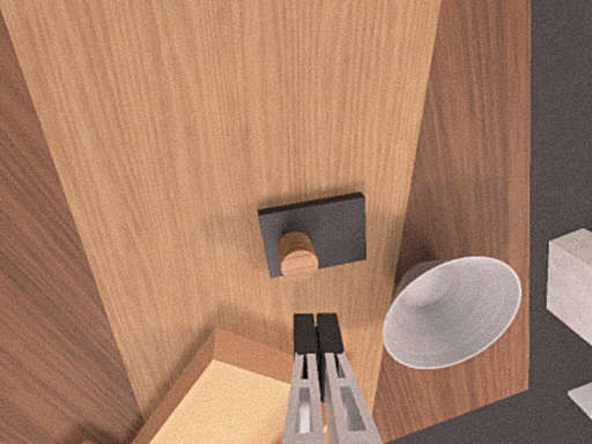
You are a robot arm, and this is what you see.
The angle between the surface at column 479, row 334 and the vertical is 36°.
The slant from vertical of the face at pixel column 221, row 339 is 1°.
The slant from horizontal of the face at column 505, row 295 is 54°.
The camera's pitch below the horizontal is 61°.
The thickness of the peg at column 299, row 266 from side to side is 29 mm.
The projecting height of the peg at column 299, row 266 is 29 mm.
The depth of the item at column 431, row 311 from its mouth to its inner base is 47 mm.
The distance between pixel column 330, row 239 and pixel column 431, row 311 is 148 mm.
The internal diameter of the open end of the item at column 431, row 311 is 124 mm.
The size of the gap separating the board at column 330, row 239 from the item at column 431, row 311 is 37 mm.
